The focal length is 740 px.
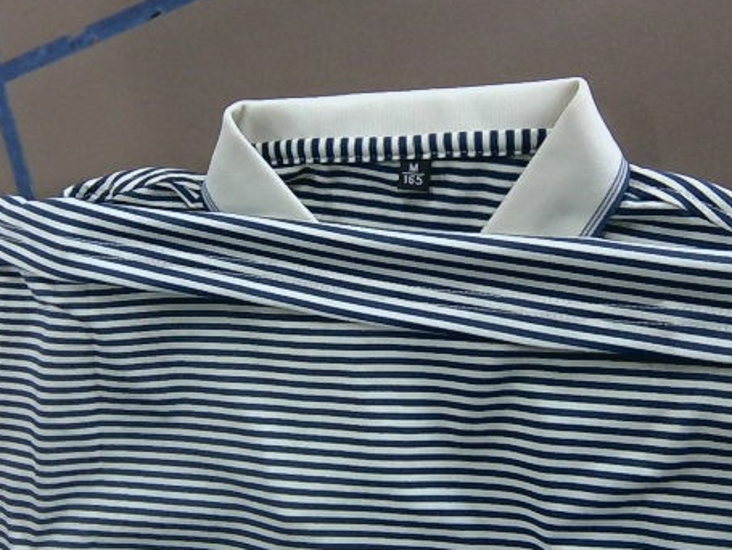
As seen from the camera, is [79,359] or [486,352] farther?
[79,359]

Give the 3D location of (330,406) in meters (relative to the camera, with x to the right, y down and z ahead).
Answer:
(-0.015, 0.057, 0.324)

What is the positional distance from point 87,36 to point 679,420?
32.7 cm

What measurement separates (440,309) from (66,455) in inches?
7.47

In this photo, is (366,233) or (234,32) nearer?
(366,233)

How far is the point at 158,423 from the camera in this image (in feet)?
1.132

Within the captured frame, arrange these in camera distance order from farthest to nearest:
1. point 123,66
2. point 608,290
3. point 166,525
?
point 123,66 > point 166,525 > point 608,290

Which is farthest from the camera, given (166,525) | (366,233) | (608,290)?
(166,525)

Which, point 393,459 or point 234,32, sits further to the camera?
point 234,32

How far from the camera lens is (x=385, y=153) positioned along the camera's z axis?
1.056 feet

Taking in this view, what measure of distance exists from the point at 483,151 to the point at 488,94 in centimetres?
2.4

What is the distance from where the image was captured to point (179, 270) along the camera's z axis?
1.091 feet

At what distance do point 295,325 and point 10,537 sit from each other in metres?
0.175

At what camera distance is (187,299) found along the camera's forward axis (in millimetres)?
337

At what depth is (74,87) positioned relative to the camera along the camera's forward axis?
0.382 m

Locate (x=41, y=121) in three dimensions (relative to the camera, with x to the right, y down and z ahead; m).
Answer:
(-0.163, -0.077, 0.388)

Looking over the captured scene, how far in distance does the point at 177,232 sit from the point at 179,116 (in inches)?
2.58

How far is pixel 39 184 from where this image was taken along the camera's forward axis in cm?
38.8

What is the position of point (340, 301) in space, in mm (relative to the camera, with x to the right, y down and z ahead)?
(-11, 11, 316)

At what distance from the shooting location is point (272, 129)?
13.16 inches

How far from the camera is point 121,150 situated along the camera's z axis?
0.374 m

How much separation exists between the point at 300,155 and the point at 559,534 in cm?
19.5

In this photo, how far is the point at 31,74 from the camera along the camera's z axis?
0.389m
